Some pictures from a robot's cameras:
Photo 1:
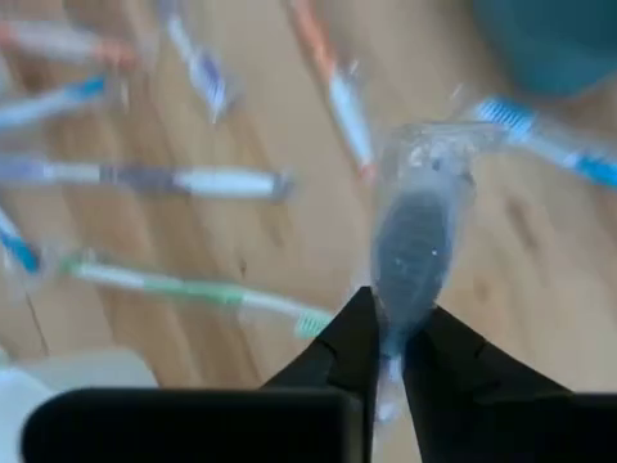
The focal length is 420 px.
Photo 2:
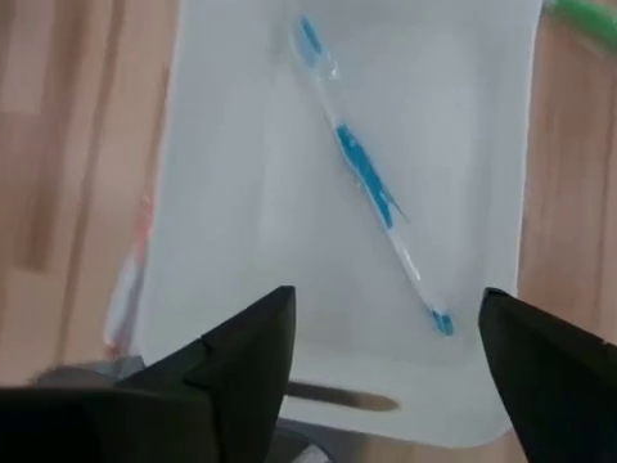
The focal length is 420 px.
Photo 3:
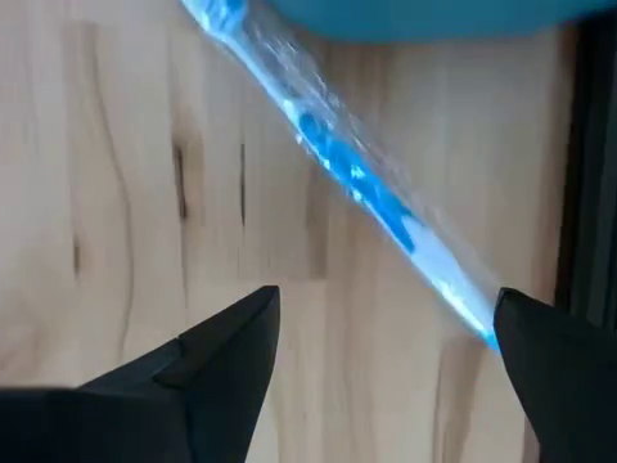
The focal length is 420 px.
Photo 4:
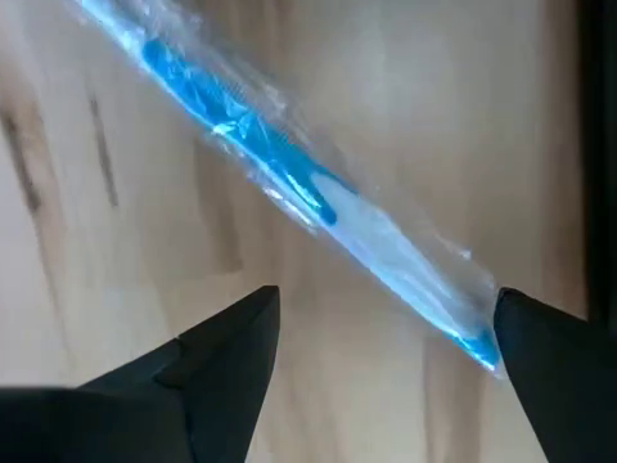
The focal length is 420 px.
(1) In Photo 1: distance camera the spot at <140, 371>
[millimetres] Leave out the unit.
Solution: 265
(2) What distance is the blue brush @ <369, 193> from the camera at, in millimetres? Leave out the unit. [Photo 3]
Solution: 153
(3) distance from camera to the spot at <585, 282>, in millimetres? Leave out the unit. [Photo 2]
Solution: 187
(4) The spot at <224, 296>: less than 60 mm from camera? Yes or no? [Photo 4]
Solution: No
